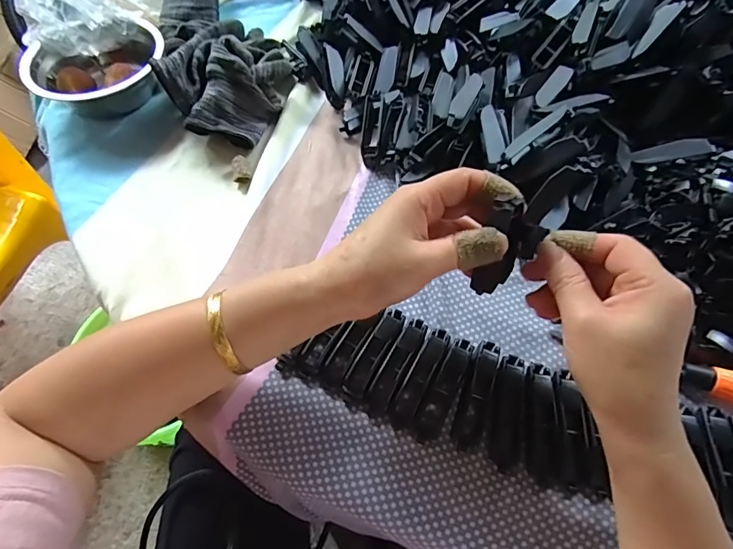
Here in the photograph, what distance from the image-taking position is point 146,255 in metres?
0.384

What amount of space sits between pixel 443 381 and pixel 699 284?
0.685ft

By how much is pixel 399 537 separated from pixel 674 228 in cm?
30.5

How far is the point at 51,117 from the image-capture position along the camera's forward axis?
491mm

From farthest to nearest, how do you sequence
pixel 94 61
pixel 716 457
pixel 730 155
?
pixel 94 61 > pixel 730 155 > pixel 716 457

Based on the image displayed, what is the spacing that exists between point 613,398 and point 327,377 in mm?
184

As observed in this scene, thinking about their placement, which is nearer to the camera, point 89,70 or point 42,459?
point 42,459

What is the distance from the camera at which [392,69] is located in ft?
1.557

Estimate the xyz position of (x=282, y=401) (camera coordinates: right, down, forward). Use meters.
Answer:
(-0.059, 0.090, 0.319)

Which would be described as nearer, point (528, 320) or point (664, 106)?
point (528, 320)

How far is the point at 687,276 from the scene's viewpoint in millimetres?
343

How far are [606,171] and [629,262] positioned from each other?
18.3cm

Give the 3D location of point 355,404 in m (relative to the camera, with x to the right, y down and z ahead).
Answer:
(-0.008, 0.092, 0.320)

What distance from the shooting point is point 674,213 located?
0.357 meters

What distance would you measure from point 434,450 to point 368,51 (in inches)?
15.91

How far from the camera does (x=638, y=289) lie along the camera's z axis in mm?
228

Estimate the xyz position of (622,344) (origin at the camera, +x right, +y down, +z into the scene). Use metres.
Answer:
(0.125, 0.034, 0.221)

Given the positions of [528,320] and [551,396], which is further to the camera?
[528,320]

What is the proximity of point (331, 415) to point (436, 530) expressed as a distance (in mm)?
97

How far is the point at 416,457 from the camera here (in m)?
0.301

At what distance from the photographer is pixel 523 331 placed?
344 millimetres

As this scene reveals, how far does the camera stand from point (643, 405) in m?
0.217

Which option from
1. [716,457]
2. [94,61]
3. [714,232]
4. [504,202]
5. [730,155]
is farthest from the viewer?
[94,61]
